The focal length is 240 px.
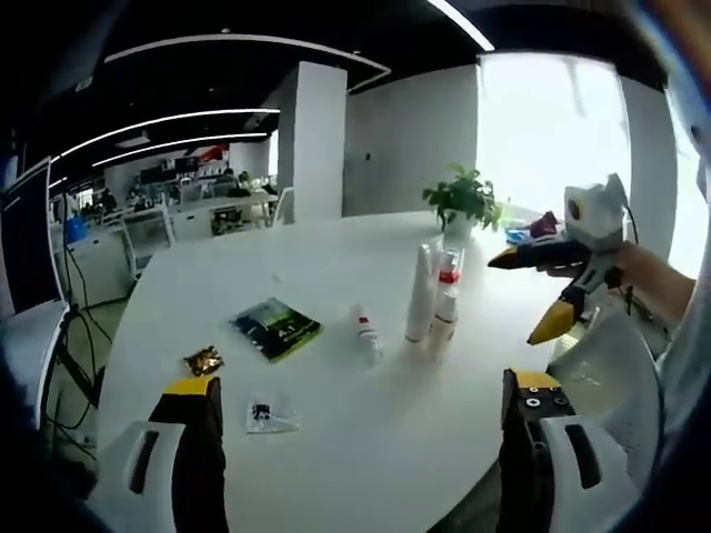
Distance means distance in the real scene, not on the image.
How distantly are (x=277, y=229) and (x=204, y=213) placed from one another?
1.420m

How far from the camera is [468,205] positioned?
0.972 m

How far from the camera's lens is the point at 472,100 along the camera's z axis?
1.969 metres

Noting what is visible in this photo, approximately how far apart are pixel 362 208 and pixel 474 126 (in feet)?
6.998

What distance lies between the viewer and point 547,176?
1662 millimetres

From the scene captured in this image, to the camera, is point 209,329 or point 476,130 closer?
point 209,329

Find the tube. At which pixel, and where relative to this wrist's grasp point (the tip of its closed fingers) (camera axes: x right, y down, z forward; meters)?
[419,293], offset (0.081, -0.014, 0.181)

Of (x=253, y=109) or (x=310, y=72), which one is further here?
(x=253, y=109)

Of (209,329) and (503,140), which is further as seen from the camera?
(503,140)

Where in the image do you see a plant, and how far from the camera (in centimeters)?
(466, 203), 97.2 centimeters

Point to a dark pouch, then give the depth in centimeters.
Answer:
(274, 328), 39.3 centimeters

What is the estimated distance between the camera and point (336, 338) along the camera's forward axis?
387mm

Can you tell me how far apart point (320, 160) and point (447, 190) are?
7.288 ft

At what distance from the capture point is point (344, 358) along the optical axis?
0.344 meters

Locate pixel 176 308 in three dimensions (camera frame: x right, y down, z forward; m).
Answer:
(-0.425, 0.096, 0.414)

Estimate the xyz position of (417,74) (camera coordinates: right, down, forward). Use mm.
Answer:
(770, -2596, 2338)

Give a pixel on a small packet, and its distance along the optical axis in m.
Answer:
(271,415), 0.232 m

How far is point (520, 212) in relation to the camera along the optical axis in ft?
6.491

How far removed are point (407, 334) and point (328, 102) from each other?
10.303 feet

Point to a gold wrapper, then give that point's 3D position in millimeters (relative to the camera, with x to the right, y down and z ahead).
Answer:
(203, 359), at (-253, 150, 297)

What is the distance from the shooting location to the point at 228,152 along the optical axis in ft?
15.332

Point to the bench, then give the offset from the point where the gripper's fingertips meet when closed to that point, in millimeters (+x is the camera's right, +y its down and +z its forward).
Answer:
(367, 443), offset (10, 149, 86)

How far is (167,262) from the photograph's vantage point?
2.135 ft
